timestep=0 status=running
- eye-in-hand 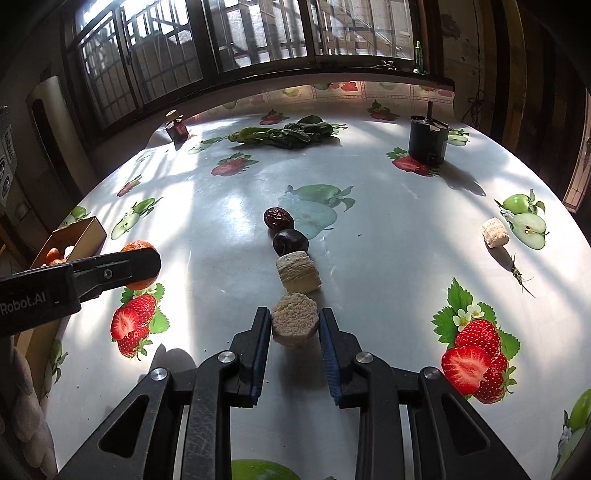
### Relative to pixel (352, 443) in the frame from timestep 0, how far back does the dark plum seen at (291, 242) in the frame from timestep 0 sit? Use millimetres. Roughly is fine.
79 millimetres

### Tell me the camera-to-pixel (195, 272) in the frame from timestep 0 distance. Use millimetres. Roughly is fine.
181 millimetres

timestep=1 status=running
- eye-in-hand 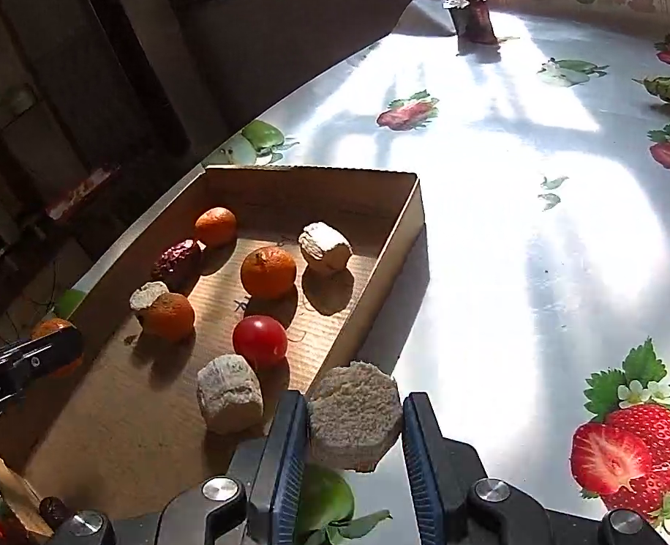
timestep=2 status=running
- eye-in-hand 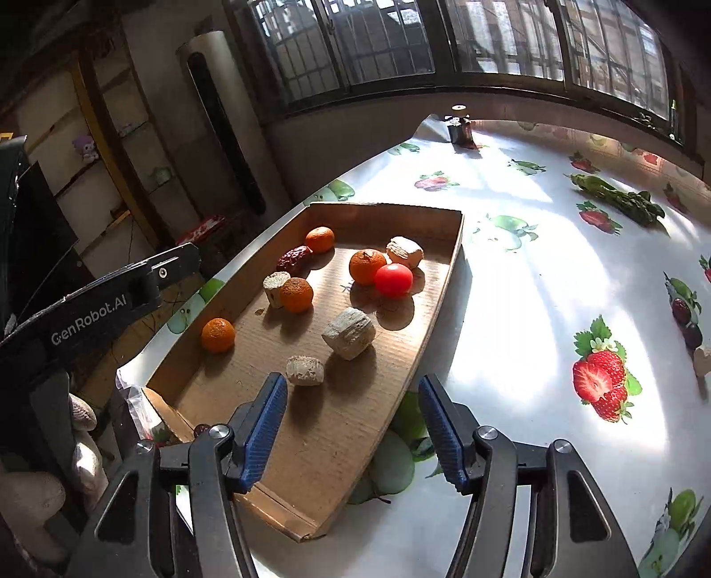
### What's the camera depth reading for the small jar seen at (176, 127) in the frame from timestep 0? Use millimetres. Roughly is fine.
510 millimetres

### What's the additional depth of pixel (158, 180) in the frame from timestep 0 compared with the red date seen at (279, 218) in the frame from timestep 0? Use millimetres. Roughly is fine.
165 millimetres

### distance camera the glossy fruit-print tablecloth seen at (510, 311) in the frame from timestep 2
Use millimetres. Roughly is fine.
199 millimetres

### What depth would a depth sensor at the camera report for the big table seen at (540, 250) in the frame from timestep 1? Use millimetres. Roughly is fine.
251 millimetres

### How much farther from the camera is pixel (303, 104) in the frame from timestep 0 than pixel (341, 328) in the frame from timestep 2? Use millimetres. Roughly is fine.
288 millimetres

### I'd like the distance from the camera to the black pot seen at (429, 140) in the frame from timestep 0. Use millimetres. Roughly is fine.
234 millimetres

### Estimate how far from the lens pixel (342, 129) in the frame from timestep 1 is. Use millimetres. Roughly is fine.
440 millimetres

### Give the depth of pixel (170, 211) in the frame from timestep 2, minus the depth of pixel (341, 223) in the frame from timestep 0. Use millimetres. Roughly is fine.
1296 millimetres

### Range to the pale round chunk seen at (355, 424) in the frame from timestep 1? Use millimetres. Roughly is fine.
111 millimetres

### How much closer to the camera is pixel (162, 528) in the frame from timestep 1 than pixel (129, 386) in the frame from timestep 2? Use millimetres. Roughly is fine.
153 millimetres

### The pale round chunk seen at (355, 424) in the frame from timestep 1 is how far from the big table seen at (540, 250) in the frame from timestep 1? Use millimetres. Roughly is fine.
191 millimetres

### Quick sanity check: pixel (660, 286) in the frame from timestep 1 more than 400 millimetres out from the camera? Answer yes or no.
no

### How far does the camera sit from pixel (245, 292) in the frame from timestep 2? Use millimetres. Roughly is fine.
284 millimetres

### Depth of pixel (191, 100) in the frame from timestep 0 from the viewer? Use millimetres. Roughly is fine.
1021 millimetres

